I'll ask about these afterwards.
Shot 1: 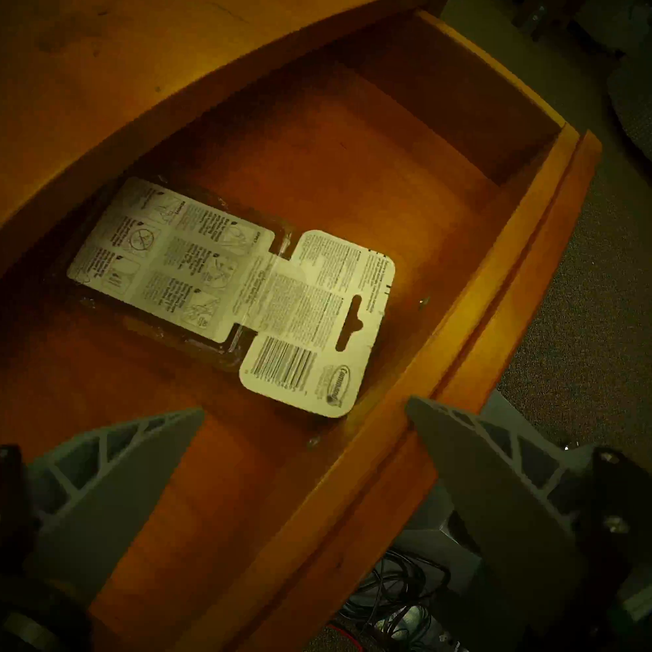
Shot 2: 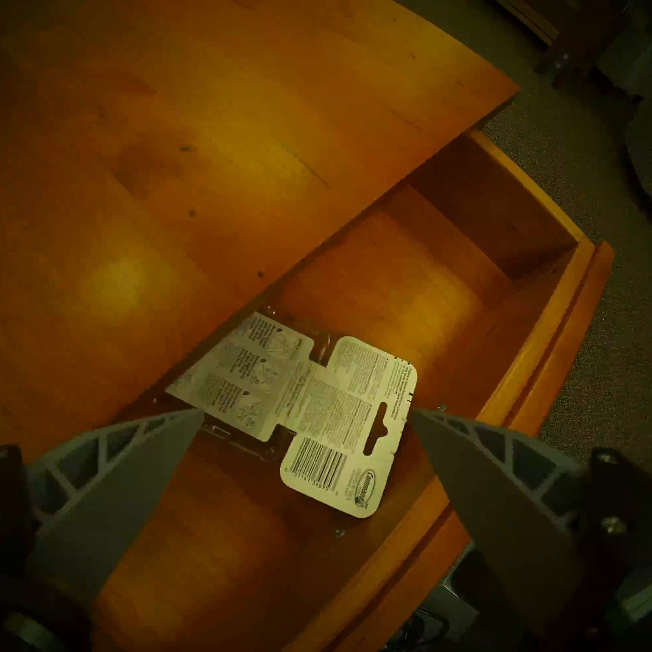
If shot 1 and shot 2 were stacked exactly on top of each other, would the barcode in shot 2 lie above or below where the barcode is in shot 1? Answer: Below
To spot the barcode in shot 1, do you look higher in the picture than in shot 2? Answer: Yes
